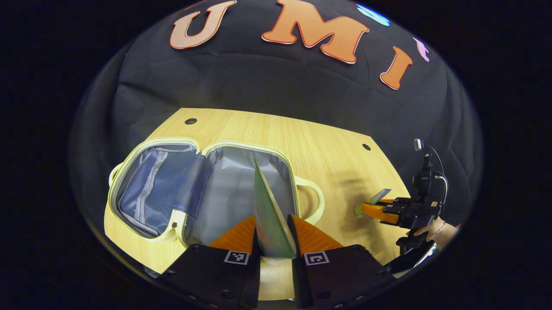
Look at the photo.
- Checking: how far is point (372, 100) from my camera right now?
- 45.1 cm
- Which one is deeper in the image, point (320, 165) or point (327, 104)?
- Point (327, 104)
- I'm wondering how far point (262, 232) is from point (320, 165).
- 37.8 cm
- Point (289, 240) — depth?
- 7.5 cm
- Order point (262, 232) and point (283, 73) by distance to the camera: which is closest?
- Point (262, 232)
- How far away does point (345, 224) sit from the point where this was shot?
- 28.5 cm
